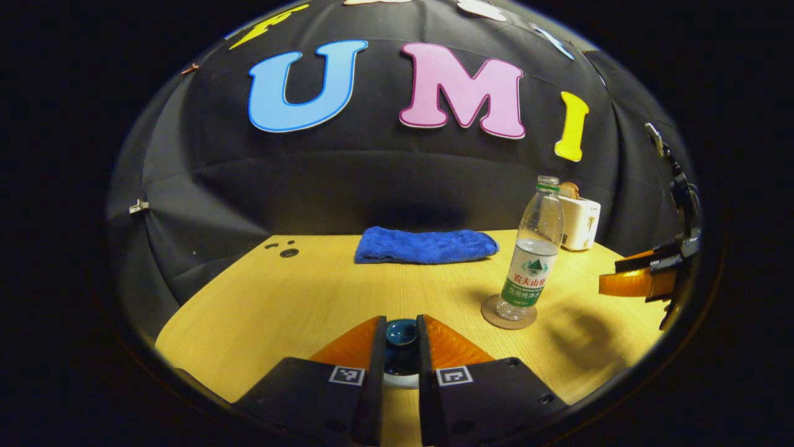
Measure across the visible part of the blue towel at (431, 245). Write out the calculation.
Actual size ≈ 33.4 cm
Edges: (358, 245), (498, 246)
Size in the image = √((498 − 358)² + (246 − 245)²) = 140 px
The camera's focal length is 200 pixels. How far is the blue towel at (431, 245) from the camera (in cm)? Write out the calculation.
Depth = focal length × actual size ÷ size in the image = 200 × 33.4 ÷ 140 = 47.7 cm
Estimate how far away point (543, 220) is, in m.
0.182
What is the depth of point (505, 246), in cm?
47.6
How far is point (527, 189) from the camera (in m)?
0.513
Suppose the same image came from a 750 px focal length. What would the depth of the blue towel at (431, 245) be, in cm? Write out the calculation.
Depth = focal length × actual size ÷ size in the image = 750 × 33.4 ÷ 140 = 178.9 cm
